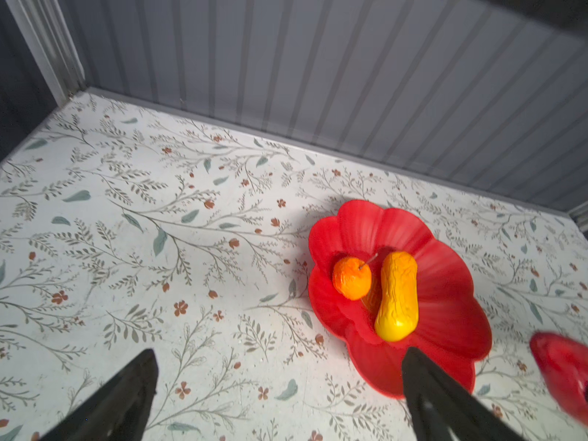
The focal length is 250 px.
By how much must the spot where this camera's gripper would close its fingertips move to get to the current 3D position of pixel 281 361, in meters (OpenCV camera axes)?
(-0.009, 0.102, 0.191)

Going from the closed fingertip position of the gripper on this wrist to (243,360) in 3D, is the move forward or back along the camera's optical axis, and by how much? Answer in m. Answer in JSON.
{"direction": "forward", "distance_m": 0.180}

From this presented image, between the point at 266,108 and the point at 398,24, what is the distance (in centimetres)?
24.8

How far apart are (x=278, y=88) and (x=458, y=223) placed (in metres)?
0.43

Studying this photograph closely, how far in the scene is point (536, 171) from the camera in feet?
1.93

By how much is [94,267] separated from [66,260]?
3.2cm

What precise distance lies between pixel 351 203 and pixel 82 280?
1.186ft

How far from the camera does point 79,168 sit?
1.120ft

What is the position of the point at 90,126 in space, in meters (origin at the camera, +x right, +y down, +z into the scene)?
(-0.337, -0.145, 0.387)

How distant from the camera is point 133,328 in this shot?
0.26 metres

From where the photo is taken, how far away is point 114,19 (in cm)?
38.0

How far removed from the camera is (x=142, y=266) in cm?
29.6

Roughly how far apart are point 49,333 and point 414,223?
480 millimetres

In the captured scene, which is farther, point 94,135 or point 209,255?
point 94,135

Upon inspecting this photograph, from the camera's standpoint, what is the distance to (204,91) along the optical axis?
46.9cm

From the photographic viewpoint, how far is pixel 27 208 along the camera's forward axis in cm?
29.2

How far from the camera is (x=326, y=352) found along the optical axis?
1.004ft

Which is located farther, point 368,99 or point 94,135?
point 368,99

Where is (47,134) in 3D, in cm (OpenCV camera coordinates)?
(-38.1, -12.4, 35.6)

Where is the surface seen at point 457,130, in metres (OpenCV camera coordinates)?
(0.326, -0.169, 0.516)

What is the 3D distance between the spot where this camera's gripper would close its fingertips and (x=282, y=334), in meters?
0.22

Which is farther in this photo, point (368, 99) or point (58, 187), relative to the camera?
point (368, 99)

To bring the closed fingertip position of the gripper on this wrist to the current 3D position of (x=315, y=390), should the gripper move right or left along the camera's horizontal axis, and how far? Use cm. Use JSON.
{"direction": "right", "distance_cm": 3.0}

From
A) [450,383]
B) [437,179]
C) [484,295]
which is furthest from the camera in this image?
[437,179]

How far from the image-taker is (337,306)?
1.100ft

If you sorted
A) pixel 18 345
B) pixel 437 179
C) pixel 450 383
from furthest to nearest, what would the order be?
pixel 437 179, pixel 18 345, pixel 450 383

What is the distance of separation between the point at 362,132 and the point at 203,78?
1.083 ft
